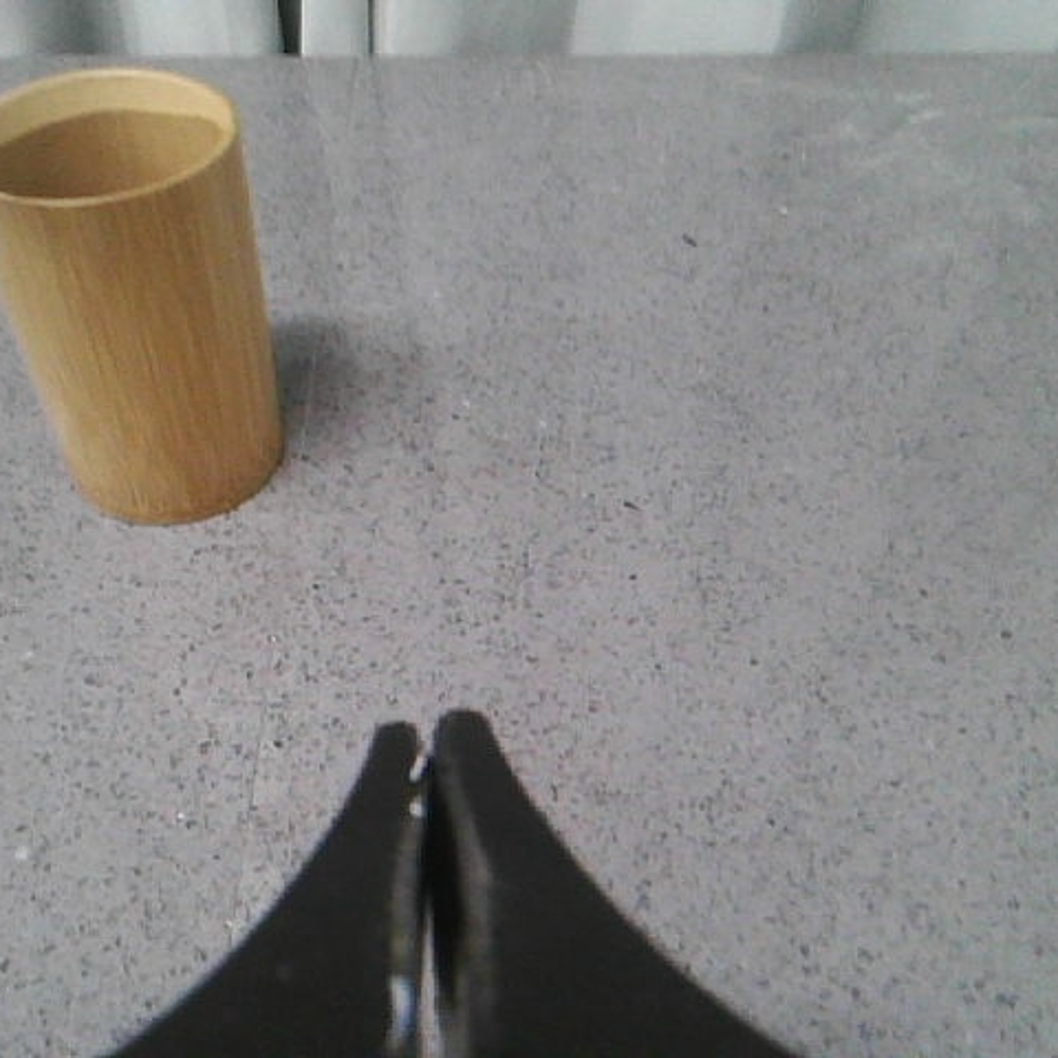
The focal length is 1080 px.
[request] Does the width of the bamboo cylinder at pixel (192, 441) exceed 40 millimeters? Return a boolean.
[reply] true
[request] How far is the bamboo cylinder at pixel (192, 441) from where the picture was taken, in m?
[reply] 0.362 meters
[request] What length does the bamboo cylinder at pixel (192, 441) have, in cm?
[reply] 14.6 centimeters
